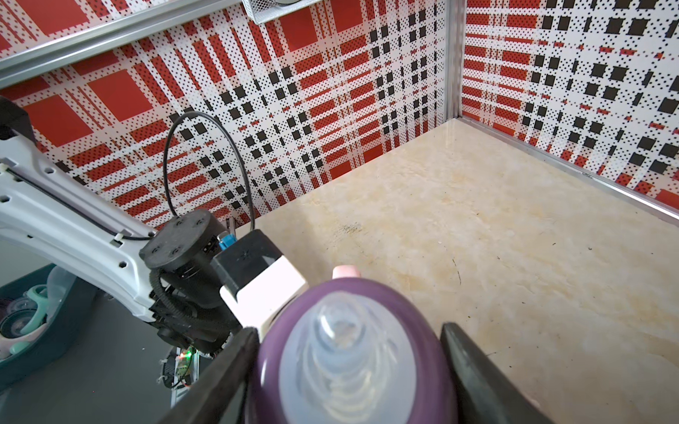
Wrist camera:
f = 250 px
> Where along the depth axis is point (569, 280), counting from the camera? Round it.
roughly 15 in
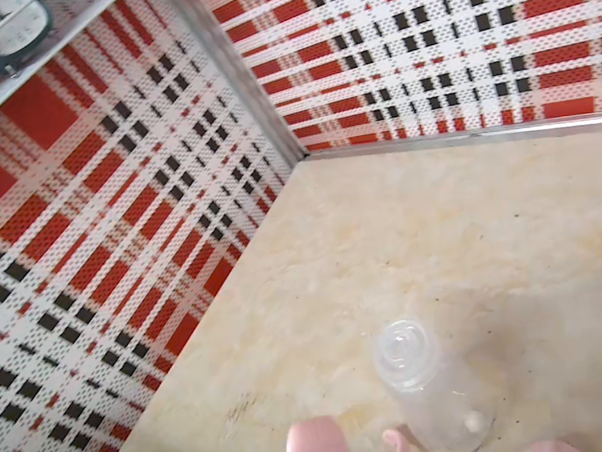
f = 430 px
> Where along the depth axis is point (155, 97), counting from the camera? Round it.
roughly 29 in
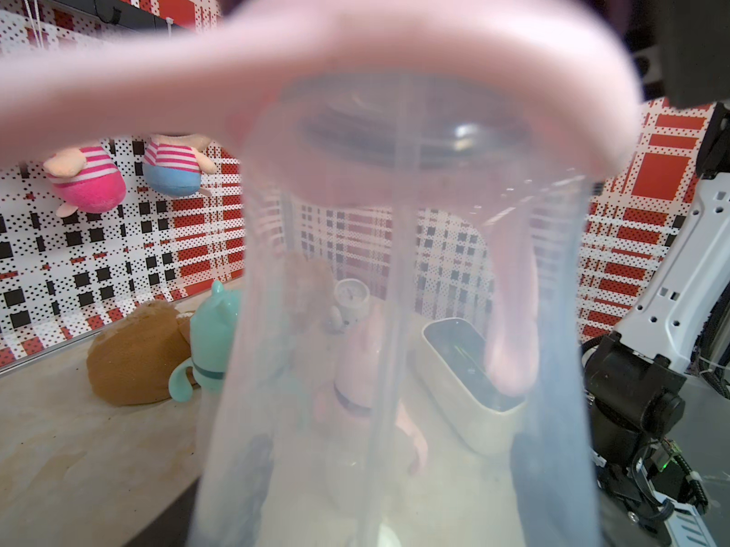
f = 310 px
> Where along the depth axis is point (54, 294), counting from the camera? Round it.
roughly 21 in
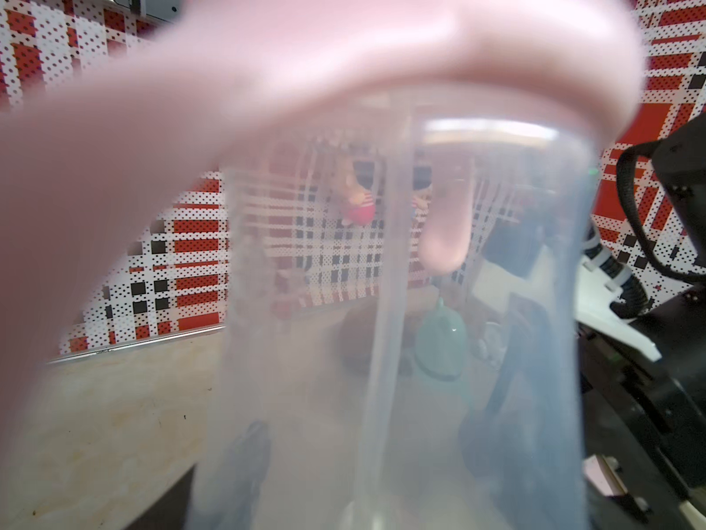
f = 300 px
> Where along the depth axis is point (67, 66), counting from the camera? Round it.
roughly 15 in
